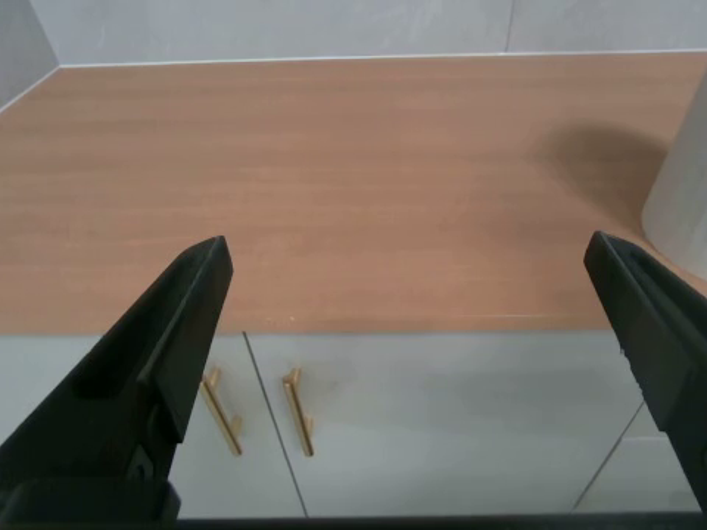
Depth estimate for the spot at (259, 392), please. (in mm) 485
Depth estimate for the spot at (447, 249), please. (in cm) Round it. 45
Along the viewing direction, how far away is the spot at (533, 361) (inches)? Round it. 17
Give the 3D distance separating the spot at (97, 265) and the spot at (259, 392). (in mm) 196
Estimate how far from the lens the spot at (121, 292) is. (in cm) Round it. 43
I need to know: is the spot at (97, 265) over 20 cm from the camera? Yes
